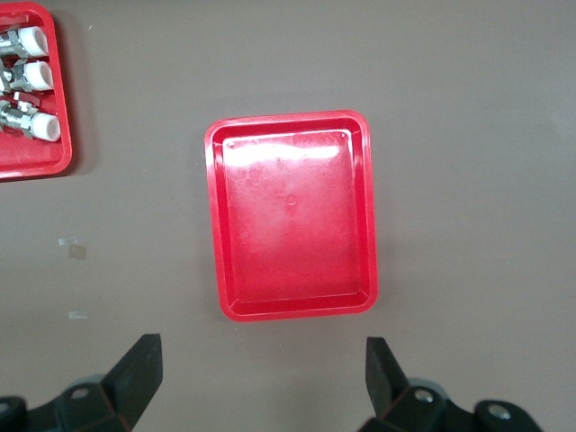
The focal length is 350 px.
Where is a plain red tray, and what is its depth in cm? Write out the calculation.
Location: (291, 186)
Edge pixels: (285, 114), (300, 316)
Size in the image = sqrt((300 - 285)^2 + (316 - 114)^2) = 203 px
Actual size: about 32.9 cm
Distance = focal length * actual size / size in the image = 350 * 32.9 / 203 = 56.7 cm
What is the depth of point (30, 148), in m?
0.58
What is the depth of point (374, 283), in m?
0.57
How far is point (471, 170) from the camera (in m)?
0.59
